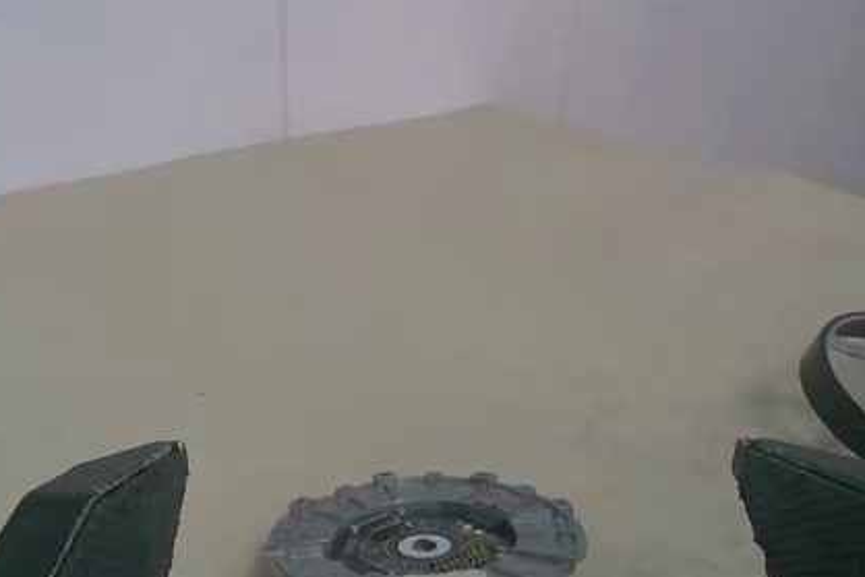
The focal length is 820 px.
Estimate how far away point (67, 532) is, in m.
0.069
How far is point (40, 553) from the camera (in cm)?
6.7
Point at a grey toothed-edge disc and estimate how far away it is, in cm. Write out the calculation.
Location: (354, 549)
Edges: (265, 552), (584, 538)
Span in pixels = sqrt((584 - 265)^2 + (552 - 538)^2) = 319 px
Physical span ≈ 8.4 cm
Depth = focal length * physical span / span in pixels = 820 * 8.4 / 319 = 21.6 cm
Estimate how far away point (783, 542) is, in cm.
8.9
